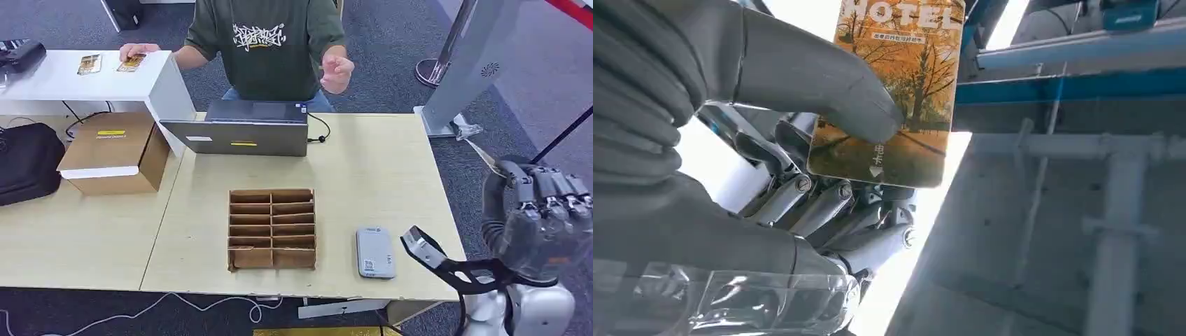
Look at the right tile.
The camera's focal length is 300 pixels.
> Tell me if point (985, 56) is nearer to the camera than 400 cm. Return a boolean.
True
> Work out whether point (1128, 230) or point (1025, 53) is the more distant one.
Point (1025, 53).
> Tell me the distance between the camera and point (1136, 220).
180 cm.
